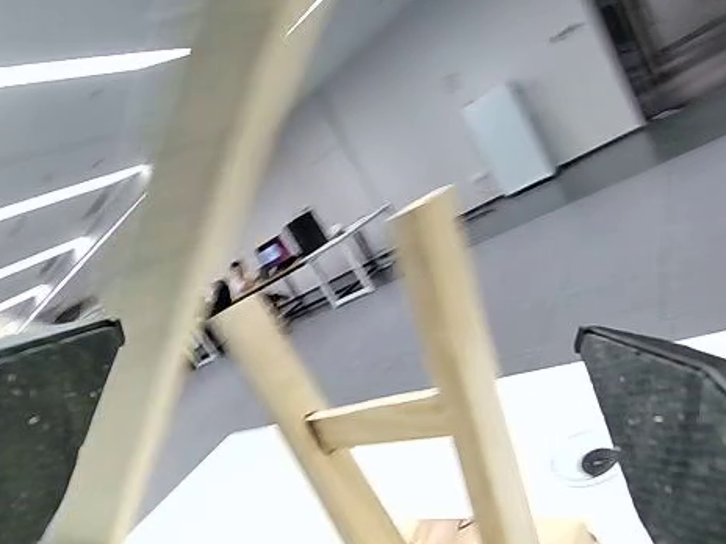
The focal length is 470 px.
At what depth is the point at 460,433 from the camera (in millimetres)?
222

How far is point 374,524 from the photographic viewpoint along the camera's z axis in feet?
0.988

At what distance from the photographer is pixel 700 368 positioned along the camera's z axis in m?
0.065

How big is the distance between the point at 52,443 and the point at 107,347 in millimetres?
21

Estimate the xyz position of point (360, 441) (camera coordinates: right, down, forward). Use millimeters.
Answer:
(-2, 103, 282)

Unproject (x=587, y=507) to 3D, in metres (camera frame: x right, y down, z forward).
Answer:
(0.144, 0.152, 0.301)

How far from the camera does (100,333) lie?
0.085 meters

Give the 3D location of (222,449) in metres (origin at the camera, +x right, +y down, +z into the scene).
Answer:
(-0.243, 0.309, 0.803)

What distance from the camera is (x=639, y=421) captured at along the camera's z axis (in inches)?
3.03

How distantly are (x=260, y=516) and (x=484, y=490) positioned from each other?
37.8cm

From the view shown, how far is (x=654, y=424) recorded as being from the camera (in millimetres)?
73

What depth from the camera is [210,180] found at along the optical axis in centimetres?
14.1

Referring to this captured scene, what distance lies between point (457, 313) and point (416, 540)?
8.00 inches

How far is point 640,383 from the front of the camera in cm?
7.6

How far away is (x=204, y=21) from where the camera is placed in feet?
0.442

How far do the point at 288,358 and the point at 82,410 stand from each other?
229mm

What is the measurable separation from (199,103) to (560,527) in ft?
0.941
